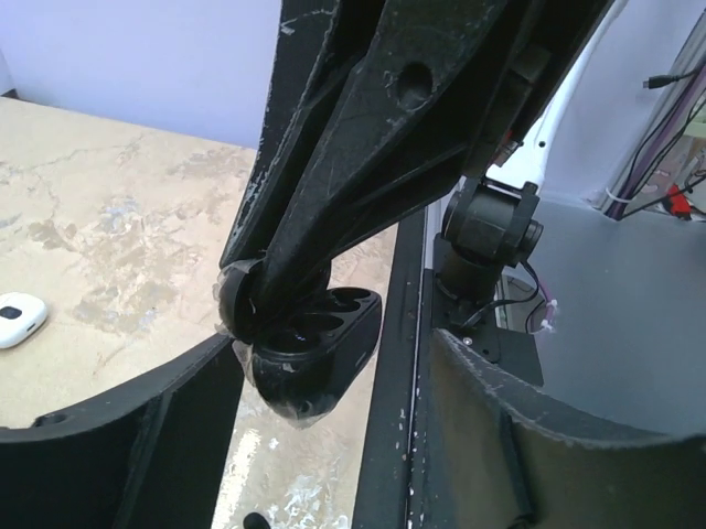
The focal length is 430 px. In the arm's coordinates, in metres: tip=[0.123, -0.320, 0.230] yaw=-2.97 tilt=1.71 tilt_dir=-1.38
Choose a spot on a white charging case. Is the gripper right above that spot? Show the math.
White charging case: pixel (23, 311)
Going straight down, the gripper lands at: (336, 338)
Offset right in the picture: about -0.266 m
Offset up in the picture: about 0.165 m
Picture right, in the arm's axes = (cos(yaw), sin(yaw)) = (cos(-2.97), sin(-2.97)) = (-0.985, -0.171)
Picture up, in the arm's axes = (-sin(yaw), cos(yaw)) = (0.171, -0.985)
Move = offset right * picture right + offset up * picture up = -0.266 * (-0.985, -0.171) + 0.165 * (0.171, -0.985) = (0.290, -0.117) m
New position = tip + move = (0.123, -0.320) + (0.290, -0.117) = (0.413, -0.437) m
Length of the move = sqrt(0.290^2 + (-0.117)^2) = 0.313 m
Lined up (within 0.02 m)? 0.313 >= 0.02, so no
